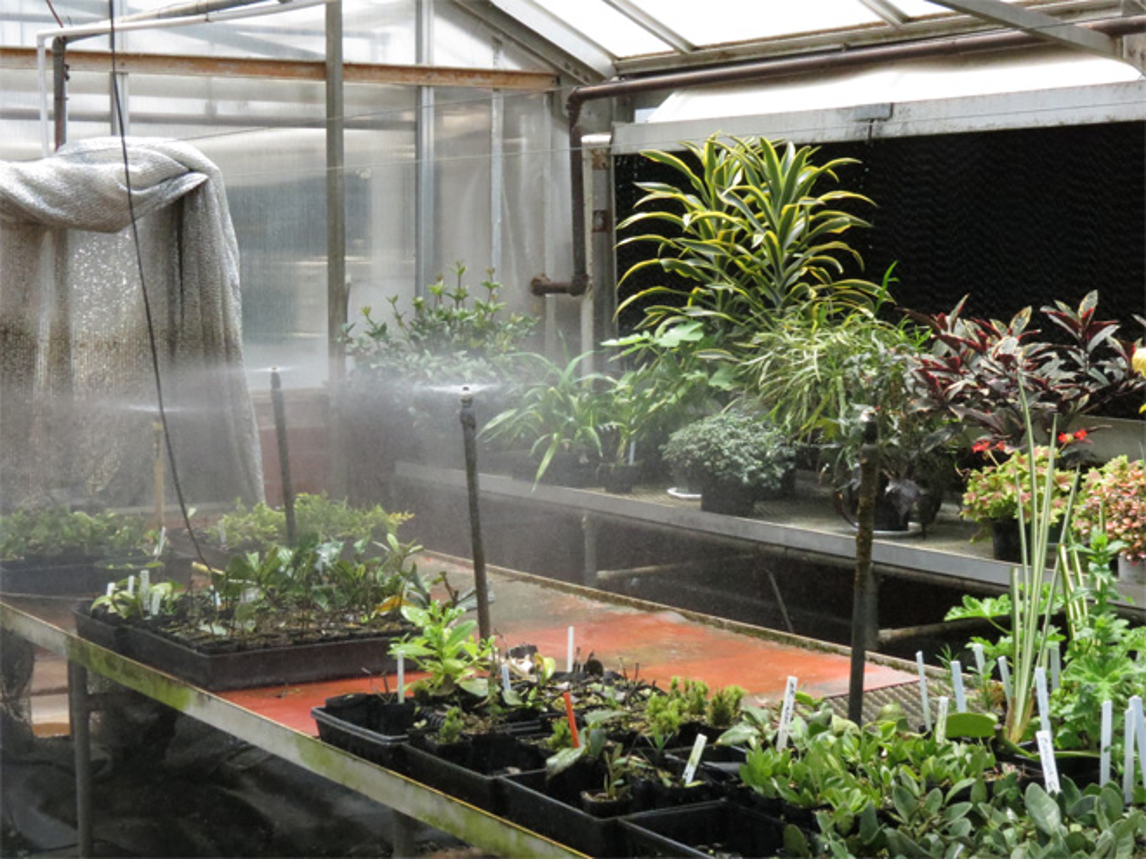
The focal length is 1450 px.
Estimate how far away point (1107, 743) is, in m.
1.475
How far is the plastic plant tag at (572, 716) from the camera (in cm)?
169.2
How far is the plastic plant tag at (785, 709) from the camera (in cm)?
156.1
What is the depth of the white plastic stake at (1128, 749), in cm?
142.8
